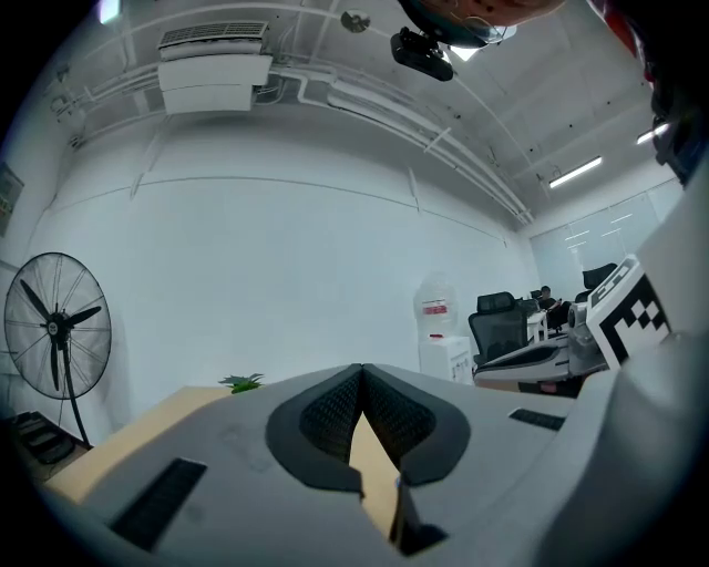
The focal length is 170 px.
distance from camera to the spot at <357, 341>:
103.7 centimeters.
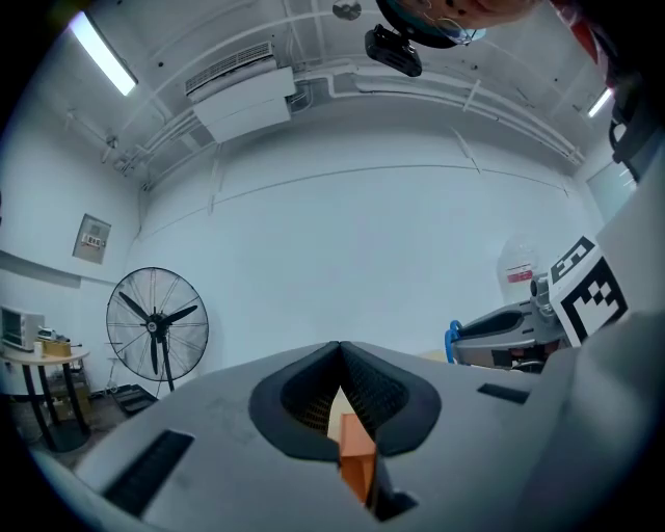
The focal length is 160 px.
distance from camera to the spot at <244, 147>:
134.0 centimeters.
